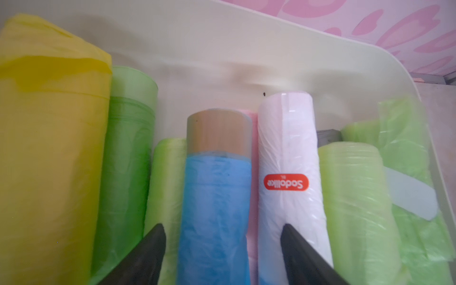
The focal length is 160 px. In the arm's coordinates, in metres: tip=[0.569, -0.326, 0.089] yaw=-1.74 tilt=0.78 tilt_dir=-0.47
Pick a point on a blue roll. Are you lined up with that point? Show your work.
Blue roll: pixel (214, 192)
Spot straight below the gripper: (223, 232)
Gap right in the picture ~ -0.008 m
Gap up in the picture ~ 0.021 m
Picture right, in the arm's axes = (cos(yaw), sin(yaw)) = (cos(-1.74), sin(-1.74)) = (-0.168, -0.986)
Picture up, in the arm's axes = (-sin(yaw), cos(yaw)) = (0.986, -0.168)
Move = gap right * picture right + gap up * picture up = -0.008 * (-0.168, -0.986) + 0.021 * (0.986, -0.168) = (0.022, 0.004) m
New position = tip + move = (0.569, -0.326) + (0.022, 0.004) = (0.591, -0.322) m
Length of the move = sqrt(0.022**2 + 0.004**2) = 0.022 m
Lined up (within 0.02 m)? 0.022 >= 0.02, so no
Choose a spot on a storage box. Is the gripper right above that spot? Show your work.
Storage box: pixel (222, 49)
Spot straight below the gripper: (223, 232)
Gap right in the picture ~ 0.008 m
Gap up in the picture ~ 0.150 m
Picture right, in the arm's axes = (cos(yaw), sin(yaw)) = (cos(-1.74), sin(-1.74)) = (-0.168, -0.986)
Picture up, in the arm's axes = (-sin(yaw), cos(yaw)) = (0.986, -0.168)
Move = gap right * picture right + gap up * picture up = 0.008 * (-0.168, -0.986) + 0.150 * (0.986, -0.168) = (0.147, -0.033) m
New position = tip + move = (0.569, -0.326) + (0.147, -0.033) = (0.716, -0.359) m
Length of the move = sqrt(0.147**2 + (-0.033)**2) = 0.151 m
Lined up (within 0.02 m)? 0.151 >= 0.02, so no
